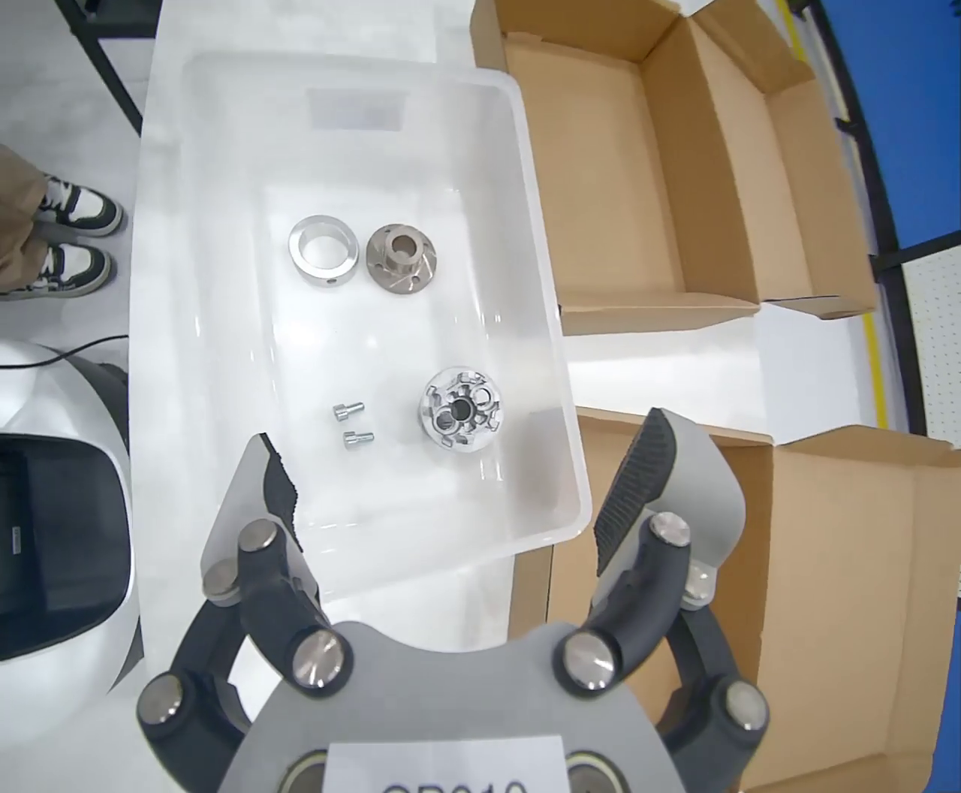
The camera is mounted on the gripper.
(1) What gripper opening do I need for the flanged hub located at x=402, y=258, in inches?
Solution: 2.2 inches
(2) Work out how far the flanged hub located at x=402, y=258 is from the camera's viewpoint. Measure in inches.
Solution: 10.9 inches
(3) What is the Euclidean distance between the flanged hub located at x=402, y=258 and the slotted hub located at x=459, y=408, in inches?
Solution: 4.9 inches
